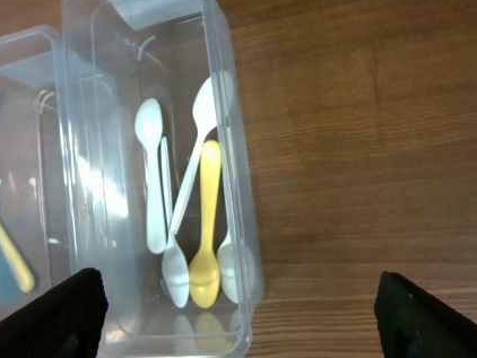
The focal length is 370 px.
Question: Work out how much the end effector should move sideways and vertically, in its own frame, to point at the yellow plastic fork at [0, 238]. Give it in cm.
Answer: left: 28.2 cm, down: 19.7 cm

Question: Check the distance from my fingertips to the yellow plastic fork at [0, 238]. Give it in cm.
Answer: 43.9 cm

